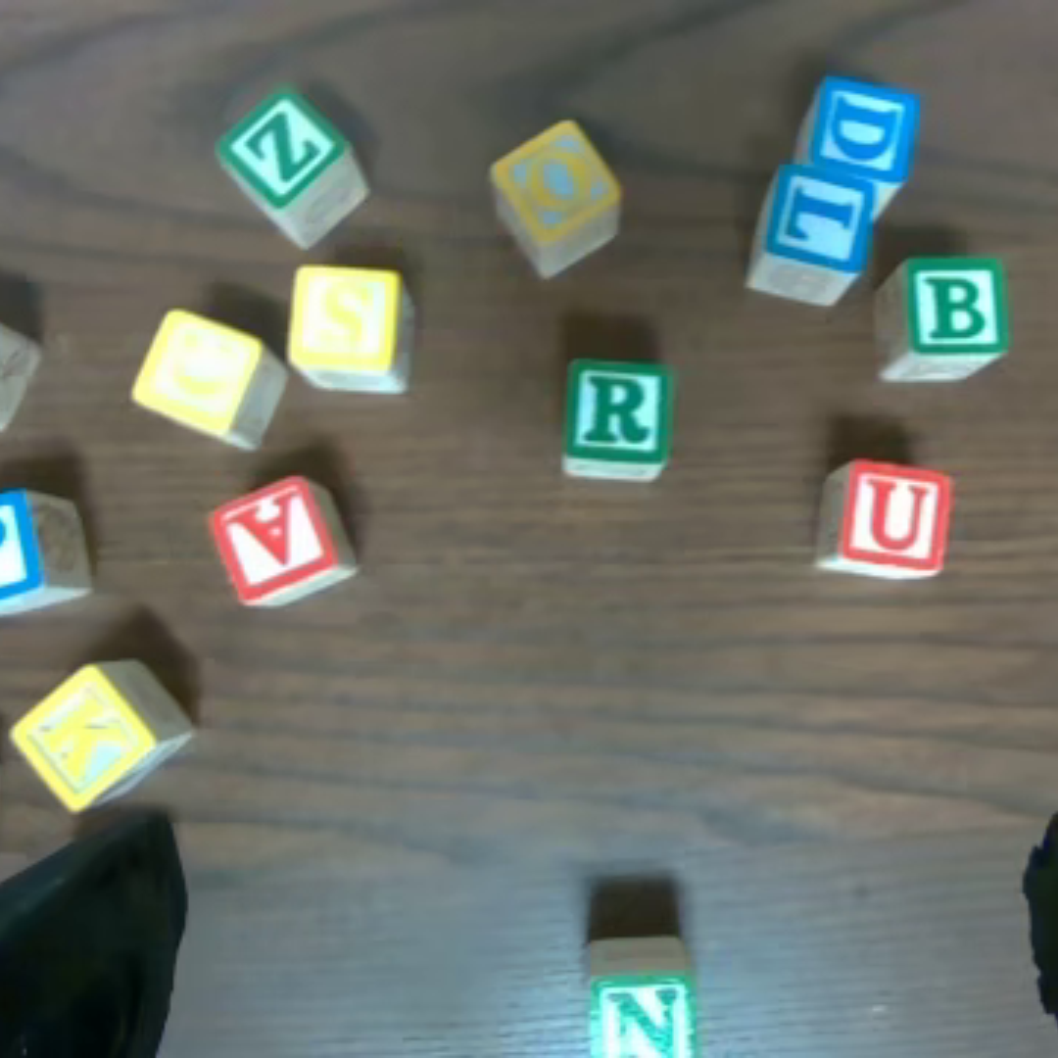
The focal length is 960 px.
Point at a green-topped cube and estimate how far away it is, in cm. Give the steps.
Pixel: (947, 292)
Edges: (877, 320), (1009, 320)
Apparent span = 1009 - 877 = 132 px
Actual span ~ 3.8 cm
Depth = focal length * actual span / apparent span = 960 * 3.8 / 132 = 27.6 cm
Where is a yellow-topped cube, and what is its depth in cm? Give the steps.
Pixel: (210, 383)
Edges: (191, 428), (232, 330)
Apparent span = sqrt((232 - 191)**2 + (428 - 330)**2) = 106 px
Actual span ~ 3.1 cm
Depth = focal length * actual span / apparent span = 960 * 3.1 / 106 = 28.1 cm
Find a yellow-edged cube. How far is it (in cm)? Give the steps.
Pixel: (553, 186)
Edges: (522, 145), (592, 250)
Apparent span = sqrt((592 - 522)**2 + (250 - 145)**2) = 126 px
Actual span ~ 3.8 cm
Depth = focal length * actual span / apparent span = 960 * 3.8 / 126 = 29.0 cm
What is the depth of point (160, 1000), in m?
0.092
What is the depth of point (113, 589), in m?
0.298
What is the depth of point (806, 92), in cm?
32.1
